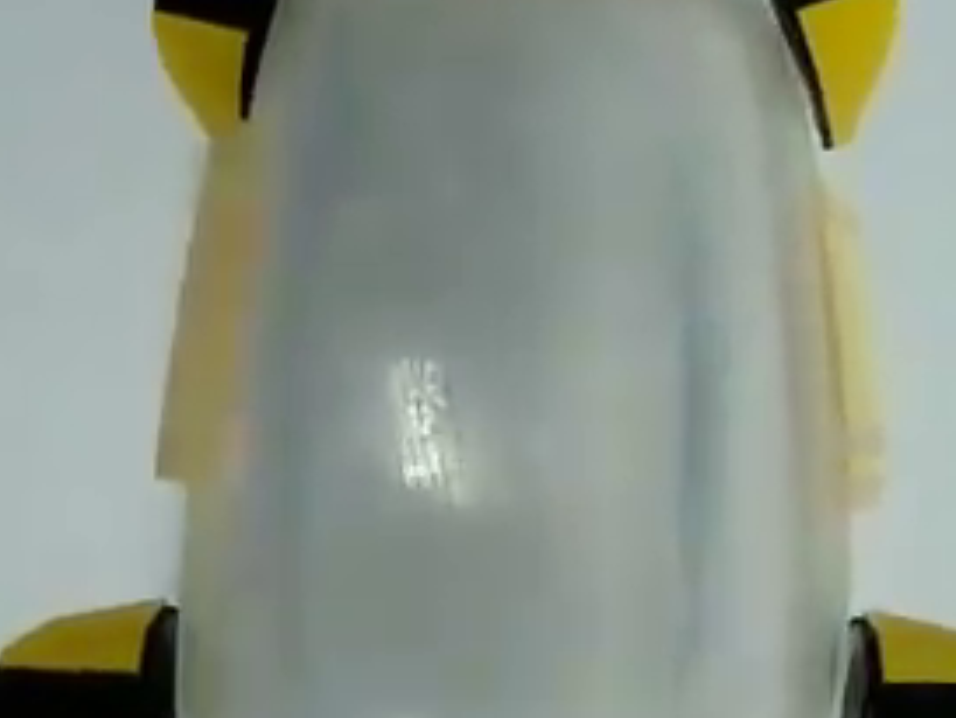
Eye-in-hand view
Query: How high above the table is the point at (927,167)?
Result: Its height is 0.000 m.
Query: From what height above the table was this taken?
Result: The camera is at 0.181 m.
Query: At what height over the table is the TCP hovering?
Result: The drop is 0.044 m.
